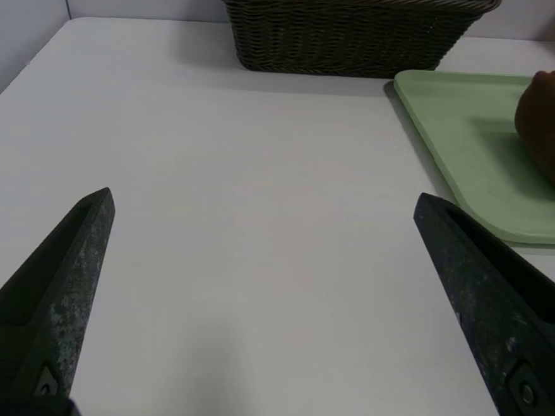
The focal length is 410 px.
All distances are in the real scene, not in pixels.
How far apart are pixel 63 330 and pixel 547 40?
0.774 m

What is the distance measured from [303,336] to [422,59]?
381mm

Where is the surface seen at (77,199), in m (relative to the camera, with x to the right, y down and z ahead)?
(-0.152, -0.006, 0.294)

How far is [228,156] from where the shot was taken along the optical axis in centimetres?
35.5

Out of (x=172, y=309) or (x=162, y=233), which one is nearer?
(x=172, y=309)

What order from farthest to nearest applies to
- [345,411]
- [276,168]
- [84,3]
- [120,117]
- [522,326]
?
[84,3]
[120,117]
[276,168]
[345,411]
[522,326]

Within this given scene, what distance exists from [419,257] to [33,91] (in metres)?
0.403

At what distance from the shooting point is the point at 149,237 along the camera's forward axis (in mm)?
275

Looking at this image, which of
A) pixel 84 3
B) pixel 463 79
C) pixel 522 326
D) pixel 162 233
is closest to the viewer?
pixel 522 326

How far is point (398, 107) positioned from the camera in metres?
0.453

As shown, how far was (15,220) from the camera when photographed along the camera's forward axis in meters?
0.271

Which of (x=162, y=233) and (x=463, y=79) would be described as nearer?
(x=162, y=233)

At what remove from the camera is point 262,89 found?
45.4cm

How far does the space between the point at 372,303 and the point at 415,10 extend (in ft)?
1.027

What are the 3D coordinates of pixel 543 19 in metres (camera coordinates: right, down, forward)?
(0.380, -0.271, 0.633)

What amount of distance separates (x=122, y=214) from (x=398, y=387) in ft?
0.686

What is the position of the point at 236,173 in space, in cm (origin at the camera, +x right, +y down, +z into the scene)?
(-3.5, -2.9, 33.9)

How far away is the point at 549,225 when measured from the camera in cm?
33.0

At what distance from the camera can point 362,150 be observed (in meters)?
0.383

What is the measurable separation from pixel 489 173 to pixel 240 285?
0.248 meters

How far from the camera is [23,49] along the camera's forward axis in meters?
0.465

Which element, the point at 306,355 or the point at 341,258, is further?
the point at 341,258

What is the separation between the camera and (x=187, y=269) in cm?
25.9
